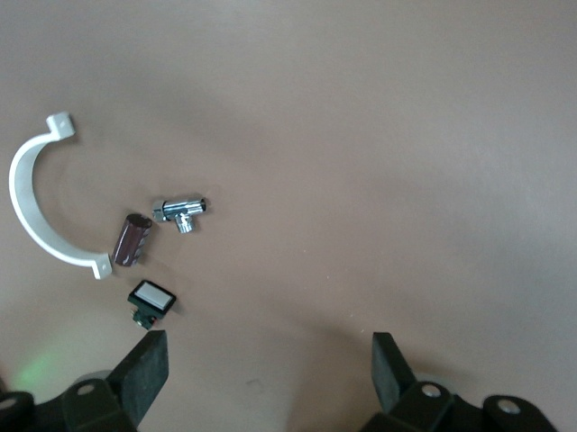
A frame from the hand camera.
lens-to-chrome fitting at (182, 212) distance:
393 millimetres.
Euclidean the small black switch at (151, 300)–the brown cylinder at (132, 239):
81 millimetres.
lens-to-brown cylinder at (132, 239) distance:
408 millimetres.
